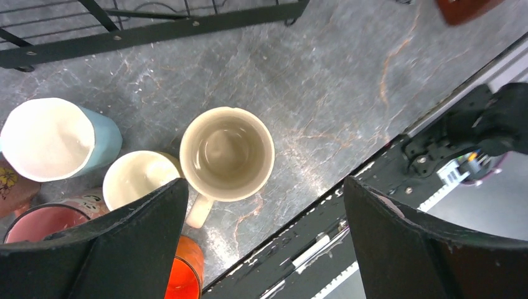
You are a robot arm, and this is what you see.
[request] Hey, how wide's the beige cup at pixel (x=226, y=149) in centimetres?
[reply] 9.0 cm
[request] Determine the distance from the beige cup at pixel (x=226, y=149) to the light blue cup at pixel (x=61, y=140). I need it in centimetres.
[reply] 20.8 cm
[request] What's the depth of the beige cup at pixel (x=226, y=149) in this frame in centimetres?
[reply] 39.8 cm
